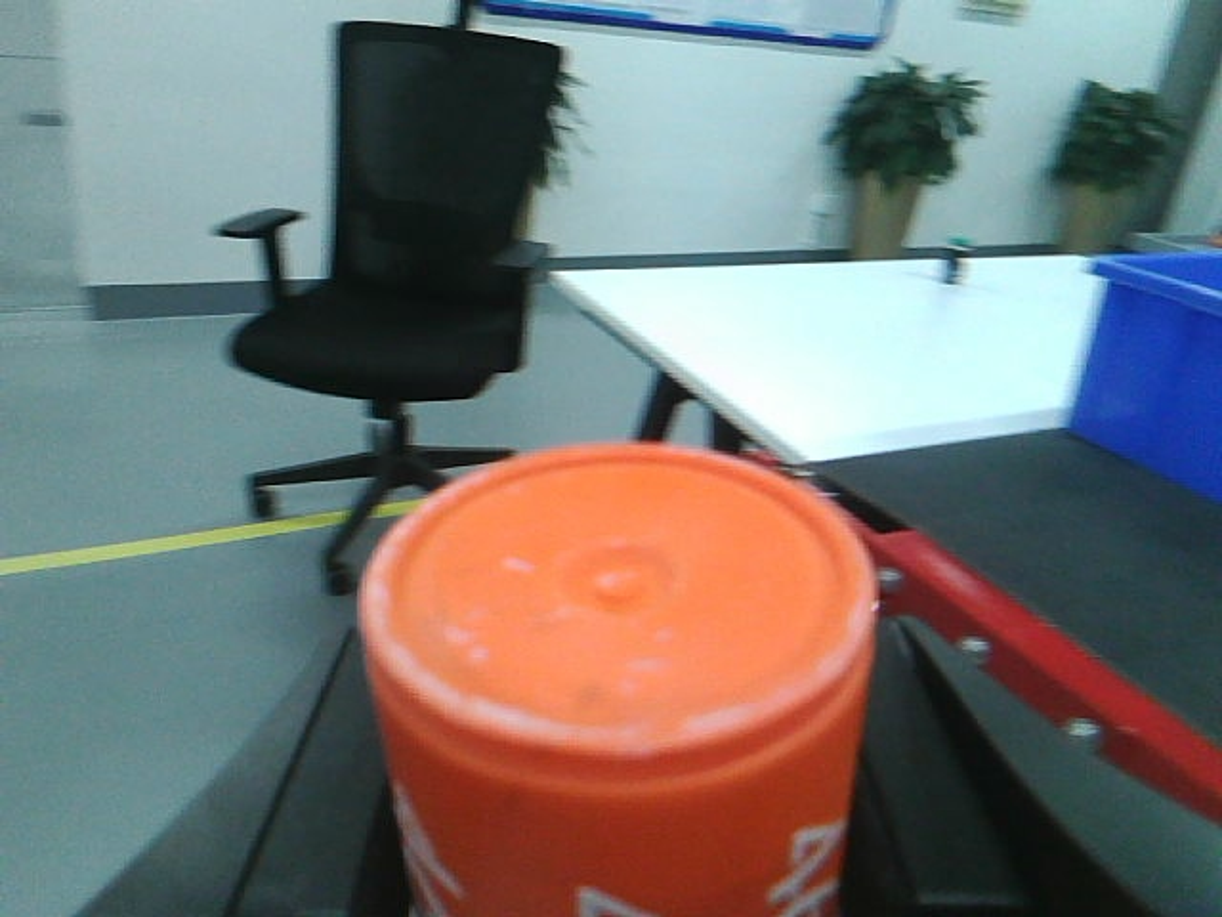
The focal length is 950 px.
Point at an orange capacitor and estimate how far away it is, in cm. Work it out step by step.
Position in the image: (621, 633)
Edges: (369, 680), (869, 680)
Size in pixels = 869 - 369 = 500 px
Physical size ≈ 4.1 cm
Depth = focal length · physical size / size in pixels = 950 · 4.1 / 500 = 7.8 cm
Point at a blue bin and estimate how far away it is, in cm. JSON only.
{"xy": [1156, 373], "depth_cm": 86.4}
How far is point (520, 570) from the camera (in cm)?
8.4
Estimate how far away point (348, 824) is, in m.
0.079
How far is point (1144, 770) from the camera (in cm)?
53.9
